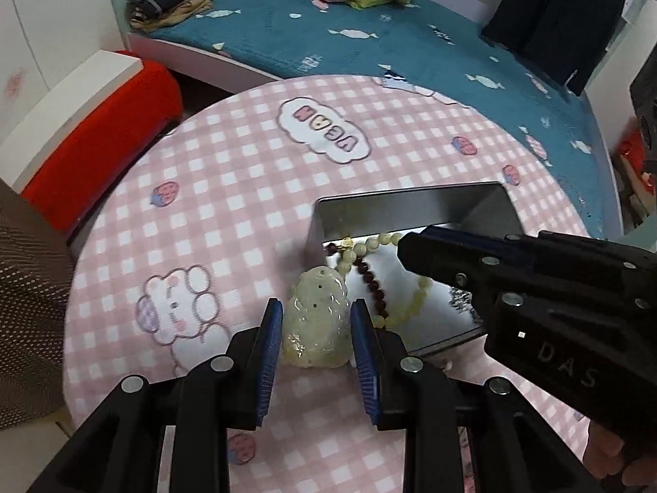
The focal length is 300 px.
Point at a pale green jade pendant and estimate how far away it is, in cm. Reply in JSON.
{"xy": [316, 326], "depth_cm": 11.5}
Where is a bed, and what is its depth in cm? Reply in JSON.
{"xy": [365, 35], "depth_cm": 86.4}
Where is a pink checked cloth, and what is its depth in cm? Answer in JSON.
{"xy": [243, 172], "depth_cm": 23.9}
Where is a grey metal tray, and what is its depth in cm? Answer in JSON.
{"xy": [413, 206], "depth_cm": 19.4}
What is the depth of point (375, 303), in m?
0.206
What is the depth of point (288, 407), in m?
0.170
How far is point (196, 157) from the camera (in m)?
0.240
